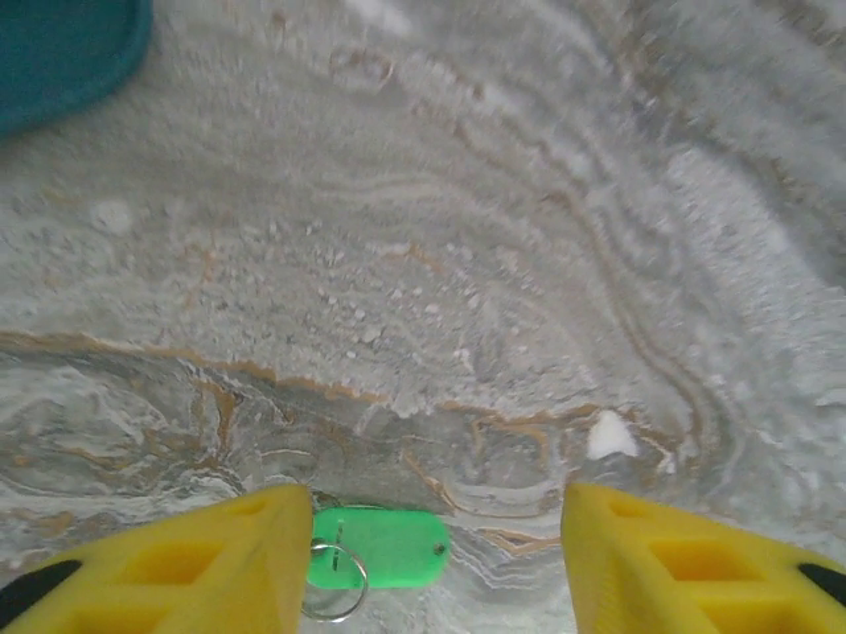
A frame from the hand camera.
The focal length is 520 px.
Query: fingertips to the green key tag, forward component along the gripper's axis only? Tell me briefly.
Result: 4.4 cm ahead.
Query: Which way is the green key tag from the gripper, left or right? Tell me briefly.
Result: From what I can see, left.
